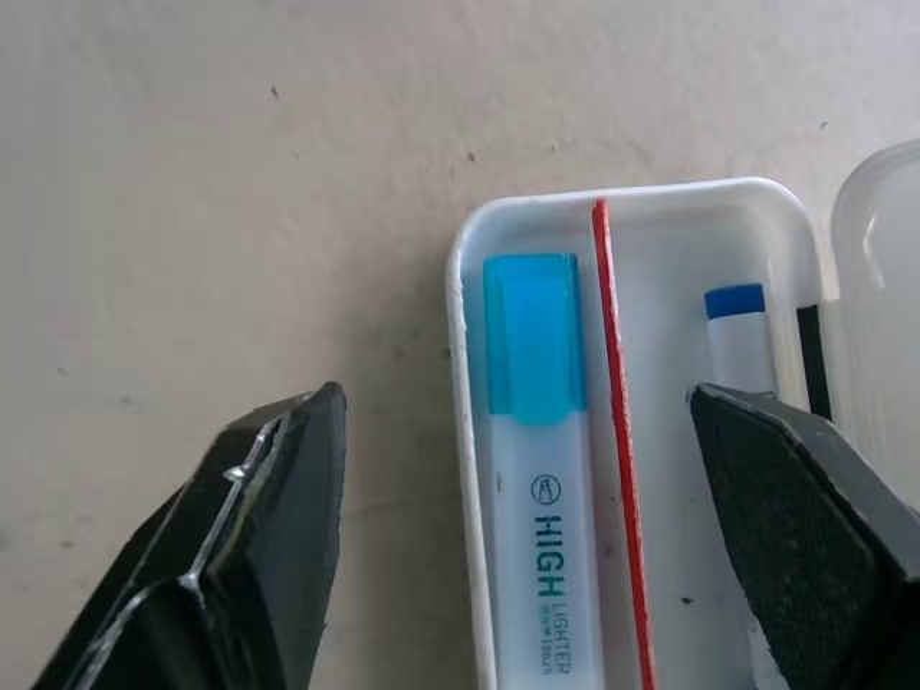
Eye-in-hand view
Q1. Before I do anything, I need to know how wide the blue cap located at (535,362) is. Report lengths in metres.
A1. 0.022 metres

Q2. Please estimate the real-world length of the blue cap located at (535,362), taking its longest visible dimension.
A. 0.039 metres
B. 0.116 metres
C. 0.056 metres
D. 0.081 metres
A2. A

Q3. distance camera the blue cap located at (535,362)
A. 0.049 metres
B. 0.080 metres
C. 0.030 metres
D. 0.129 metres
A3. D

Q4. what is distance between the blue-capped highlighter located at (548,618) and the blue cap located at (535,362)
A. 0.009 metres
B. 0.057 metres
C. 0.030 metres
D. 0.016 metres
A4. B

